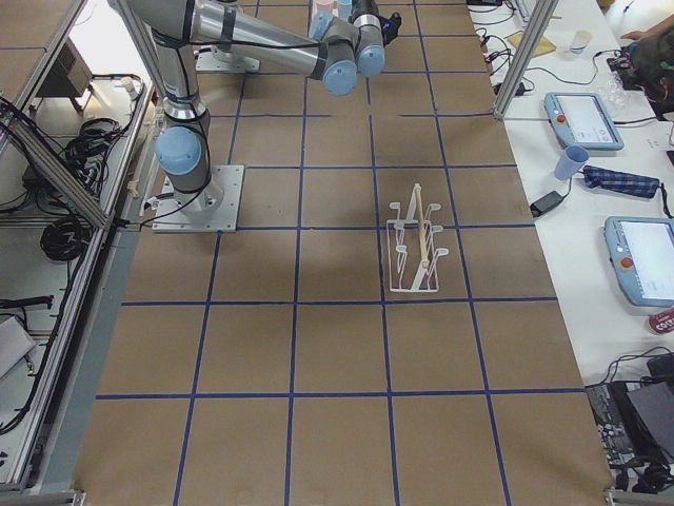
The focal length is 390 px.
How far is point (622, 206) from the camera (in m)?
1.302
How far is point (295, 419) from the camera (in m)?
0.921
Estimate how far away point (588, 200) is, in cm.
131.8
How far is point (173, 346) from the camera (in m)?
1.005
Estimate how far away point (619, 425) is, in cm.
91.0
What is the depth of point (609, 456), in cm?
89.1
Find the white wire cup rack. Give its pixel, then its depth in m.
(413, 254), 1.132 m
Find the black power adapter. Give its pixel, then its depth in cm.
(536, 208), 126.8 cm
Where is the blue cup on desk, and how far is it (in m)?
(574, 157), 1.307 m
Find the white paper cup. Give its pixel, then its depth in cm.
(579, 41), 167.4 cm
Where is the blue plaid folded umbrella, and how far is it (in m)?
(595, 177), 1.329 m
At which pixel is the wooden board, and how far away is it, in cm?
(546, 45), 172.3 cm
